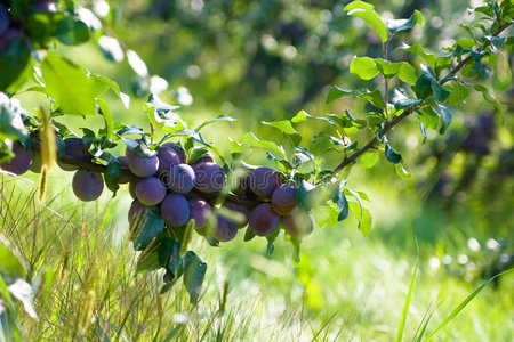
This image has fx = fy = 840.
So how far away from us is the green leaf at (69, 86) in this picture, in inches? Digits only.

32.9

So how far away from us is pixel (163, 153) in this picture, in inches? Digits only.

41.8

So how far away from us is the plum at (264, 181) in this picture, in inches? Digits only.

42.1

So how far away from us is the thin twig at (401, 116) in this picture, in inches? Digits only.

43.0

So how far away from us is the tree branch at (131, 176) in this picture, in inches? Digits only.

41.5

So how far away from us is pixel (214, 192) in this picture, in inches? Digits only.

42.0

